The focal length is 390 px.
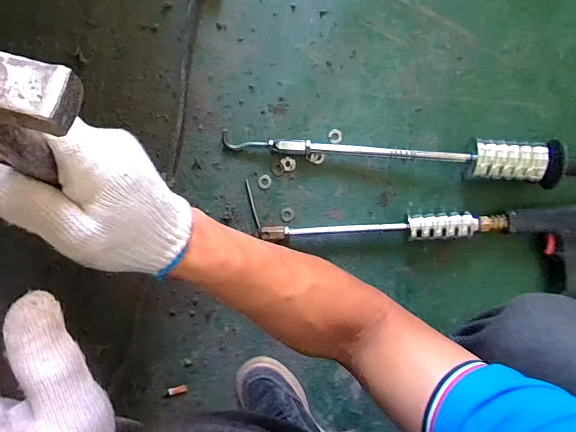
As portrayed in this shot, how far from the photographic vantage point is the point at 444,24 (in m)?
0.649

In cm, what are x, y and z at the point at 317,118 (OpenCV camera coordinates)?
(5.0, -16.6, 66.8)

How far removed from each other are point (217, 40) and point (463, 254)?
0.552 metres

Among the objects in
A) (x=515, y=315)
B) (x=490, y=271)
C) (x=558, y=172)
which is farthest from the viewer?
(x=490, y=271)

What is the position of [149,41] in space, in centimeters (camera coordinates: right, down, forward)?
(-24.1, -30.4, 68.6)

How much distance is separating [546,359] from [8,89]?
0.367 meters

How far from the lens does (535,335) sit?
304 mm

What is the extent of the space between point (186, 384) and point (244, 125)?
1.548 ft

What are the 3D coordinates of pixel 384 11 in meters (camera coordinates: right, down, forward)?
(0.161, -0.342, 0.656)

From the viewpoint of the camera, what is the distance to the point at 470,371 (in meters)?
0.304

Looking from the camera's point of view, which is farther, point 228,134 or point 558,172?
point 228,134

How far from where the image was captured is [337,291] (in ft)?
1.175

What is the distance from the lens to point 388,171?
2.157 ft

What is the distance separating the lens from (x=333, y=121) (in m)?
0.667

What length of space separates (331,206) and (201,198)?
0.745ft

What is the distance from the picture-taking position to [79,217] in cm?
22.2

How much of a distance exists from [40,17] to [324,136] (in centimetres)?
53.5

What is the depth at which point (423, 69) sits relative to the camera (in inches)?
25.62

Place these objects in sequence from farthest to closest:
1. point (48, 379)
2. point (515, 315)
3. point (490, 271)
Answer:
point (490, 271)
point (515, 315)
point (48, 379)

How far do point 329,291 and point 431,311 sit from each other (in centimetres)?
36.5

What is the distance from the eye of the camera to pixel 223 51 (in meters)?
0.676

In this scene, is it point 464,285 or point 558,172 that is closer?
point 558,172
